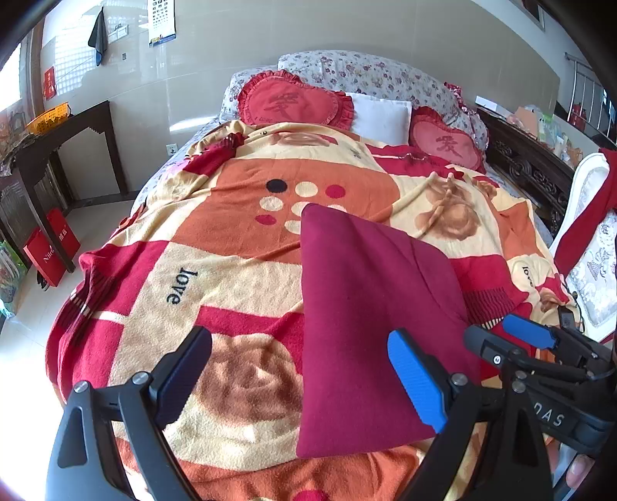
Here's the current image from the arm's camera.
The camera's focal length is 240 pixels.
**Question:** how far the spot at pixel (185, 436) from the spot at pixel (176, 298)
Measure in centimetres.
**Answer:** Roughly 15.6cm.

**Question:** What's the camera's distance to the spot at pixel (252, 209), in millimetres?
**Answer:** Roughly 367mm.

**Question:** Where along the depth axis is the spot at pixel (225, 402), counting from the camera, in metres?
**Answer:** Roughly 0.185m.

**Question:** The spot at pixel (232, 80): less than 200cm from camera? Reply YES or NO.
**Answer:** YES.

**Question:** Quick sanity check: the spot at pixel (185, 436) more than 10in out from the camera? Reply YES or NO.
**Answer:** NO.

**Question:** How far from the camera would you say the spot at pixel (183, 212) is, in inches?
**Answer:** Roughly 13.4in.

